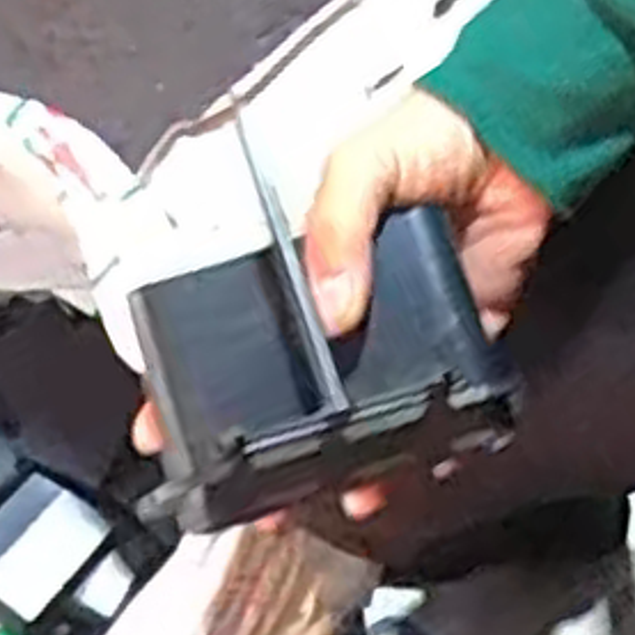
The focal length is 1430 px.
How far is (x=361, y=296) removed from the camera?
440mm

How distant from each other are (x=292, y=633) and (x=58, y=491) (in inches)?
12.25

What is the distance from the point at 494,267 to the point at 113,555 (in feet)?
2.00

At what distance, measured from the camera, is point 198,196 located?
1191 mm

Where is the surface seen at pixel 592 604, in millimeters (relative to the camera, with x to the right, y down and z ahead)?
(207, 216, 1067)

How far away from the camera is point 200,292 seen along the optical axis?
1.498ft

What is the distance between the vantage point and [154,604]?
74.6cm

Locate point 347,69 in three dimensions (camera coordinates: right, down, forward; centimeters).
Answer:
(2.5, -20.9, 121.2)

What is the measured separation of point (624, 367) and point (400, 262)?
0.13m

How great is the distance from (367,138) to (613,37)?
0.09m

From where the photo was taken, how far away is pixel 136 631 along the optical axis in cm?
74.9

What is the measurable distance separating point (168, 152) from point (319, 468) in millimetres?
780

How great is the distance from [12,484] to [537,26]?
0.67m

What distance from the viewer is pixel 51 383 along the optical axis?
3.419 feet

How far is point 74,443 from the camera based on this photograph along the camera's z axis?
1.04 metres

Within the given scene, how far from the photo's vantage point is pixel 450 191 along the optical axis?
1.532 feet

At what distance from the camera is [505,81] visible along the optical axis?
46.1 centimetres

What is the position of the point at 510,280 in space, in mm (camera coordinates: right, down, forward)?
(66, -13, 488)
